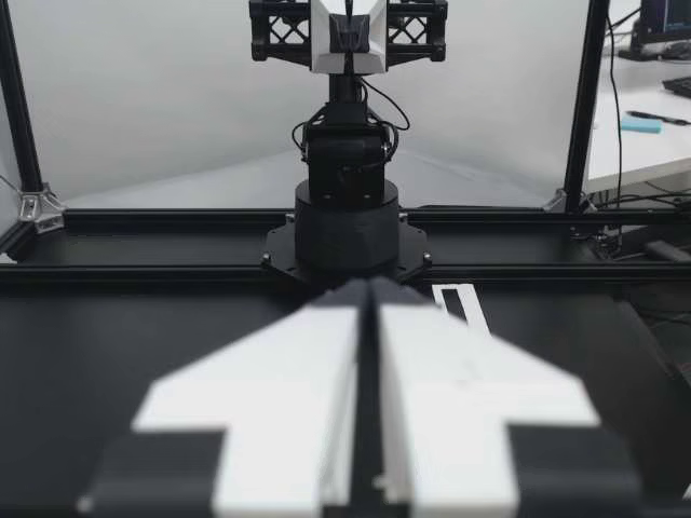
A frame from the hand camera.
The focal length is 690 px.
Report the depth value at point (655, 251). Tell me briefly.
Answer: It's roughly 1.119 meters from the lens.
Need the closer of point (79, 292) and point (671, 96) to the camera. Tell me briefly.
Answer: Point (79, 292) is nearer.
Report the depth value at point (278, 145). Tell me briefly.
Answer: 0.909 meters or so.
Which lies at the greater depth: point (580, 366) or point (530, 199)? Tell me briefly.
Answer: Point (530, 199), it's more distant.
